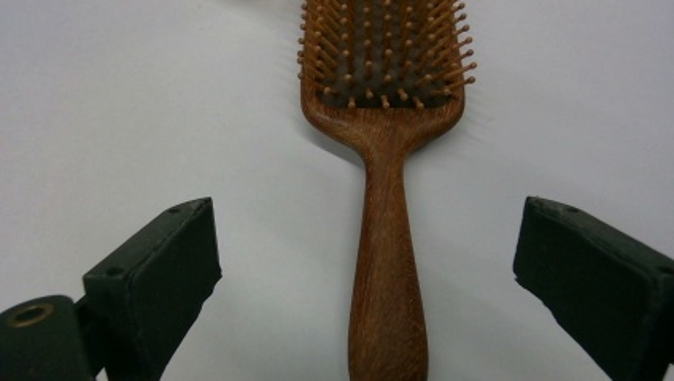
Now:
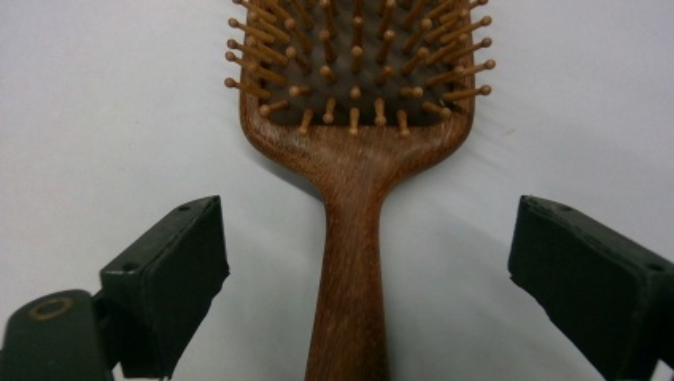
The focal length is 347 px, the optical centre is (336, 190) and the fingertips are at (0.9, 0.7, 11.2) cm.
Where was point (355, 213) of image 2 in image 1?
[386, 163]
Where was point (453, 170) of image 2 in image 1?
[452, 144]
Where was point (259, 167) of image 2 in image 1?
[311, 144]
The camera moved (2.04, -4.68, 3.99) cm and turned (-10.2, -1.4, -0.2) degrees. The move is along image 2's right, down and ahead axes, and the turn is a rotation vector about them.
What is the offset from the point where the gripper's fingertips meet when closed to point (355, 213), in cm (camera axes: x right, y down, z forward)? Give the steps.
Match in image 1: (386, 163)
Lens distortion: small
Corrected for the turn = (386, 163) rotated by (10.2, 1.4, 0.2) degrees = (397, 99)
Parallax in y = 99 - 213 = -114 px
Pixels from centre = 99 - 190 = -91 px
Depth = (focal length × move down - pixels from centre × move ahead) / parallax = (347 × (-4.68) - (-91) × 3.99) / (-114) = (-1623.96 - (-363.09)) / (-114) = -1260.87 / (-114) = 11.1 cm
Right of the camera = (x - centre x) × depth / focal length = (355 - 336) × 11.1 / 347 = 0.6 cm
Down from the camera = (y - centre y) × depth / focal length = (213 - 190) × 11.1 / 347 = 0.7 cm
From the fingertips = (right, down, depth) - fingertips = (0.6, 0.7, 11.1) - (0.9, 0.7, 11.2) = (-0.3, 0.0, -0.1) cm
Between the fingers? yes
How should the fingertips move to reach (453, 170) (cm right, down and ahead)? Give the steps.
Match in image 1: (452, 144)
Lens distortion: small
Corrected for the turn = (452, 144) rotated by (10.2, 1.4, 0.2) degrees = (467, 79)
Parallax in y = 79 - 170 = -91 px
Pixels from centre = 79 - 190 = -111 px
Depth = (focal length × move down - pixels from centre × move ahead) / parallax = (347 × (-4.68) - (-111) × 3.99) / (-91) = (-1623.96 - (-442.89)) / (-91) = -1181.07 / (-91) = 13.0 cm
Right of the camera = (x - centre x) × depth / focal length = (453 - 336) × 13.0 / 347 = 4.4 cm
Down from the camera = (y - centre y) × depth / focal length = (170 - 190) × 13.0 / 347 = -0.7 cm
From the fingertips = (right, down, depth) - fingertips = (4.4, -0.7, 13.0) - (0.9, 0.7, 11.2) = (3.5, -1.4, 1.8) cm
Between the fingers? no
